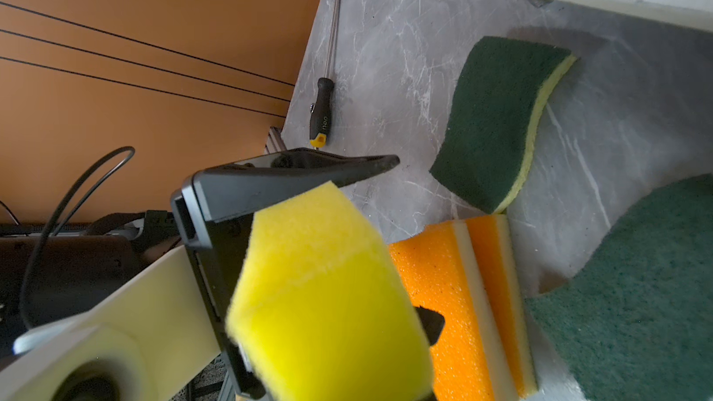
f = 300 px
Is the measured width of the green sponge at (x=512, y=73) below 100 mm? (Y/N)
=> Y
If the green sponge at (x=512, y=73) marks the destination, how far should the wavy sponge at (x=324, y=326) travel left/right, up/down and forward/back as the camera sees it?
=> right: 107 mm / up: 96 mm / forward: 150 mm
